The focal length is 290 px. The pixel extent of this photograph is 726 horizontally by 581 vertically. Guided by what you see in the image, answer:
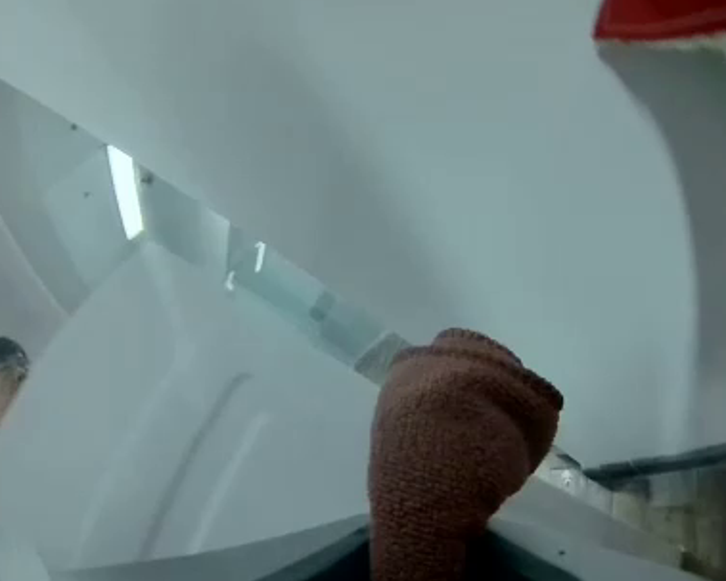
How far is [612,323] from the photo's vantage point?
0.221 meters

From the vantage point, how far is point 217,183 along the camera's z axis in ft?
1.118

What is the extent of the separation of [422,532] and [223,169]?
1.232 feet

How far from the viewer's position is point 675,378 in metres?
0.205

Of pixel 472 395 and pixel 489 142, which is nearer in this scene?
pixel 472 395

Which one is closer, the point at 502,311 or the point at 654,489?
the point at 502,311

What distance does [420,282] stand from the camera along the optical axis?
310mm

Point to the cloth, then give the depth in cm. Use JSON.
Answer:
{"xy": [453, 436], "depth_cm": 6.4}

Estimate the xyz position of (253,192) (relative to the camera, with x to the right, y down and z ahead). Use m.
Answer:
(-0.121, -0.110, 0.328)

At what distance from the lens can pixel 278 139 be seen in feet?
0.891

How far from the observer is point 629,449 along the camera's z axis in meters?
0.321

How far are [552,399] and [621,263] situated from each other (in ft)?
0.663

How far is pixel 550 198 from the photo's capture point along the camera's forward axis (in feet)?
0.637

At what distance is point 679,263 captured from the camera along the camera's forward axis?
0.156m

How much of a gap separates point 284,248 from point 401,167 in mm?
185

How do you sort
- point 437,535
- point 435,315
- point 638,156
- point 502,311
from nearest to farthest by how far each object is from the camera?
1. point 437,535
2. point 638,156
3. point 502,311
4. point 435,315

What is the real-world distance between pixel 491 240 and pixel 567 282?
0.081 m

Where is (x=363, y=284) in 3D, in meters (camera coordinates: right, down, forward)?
(0.000, -0.007, 0.351)
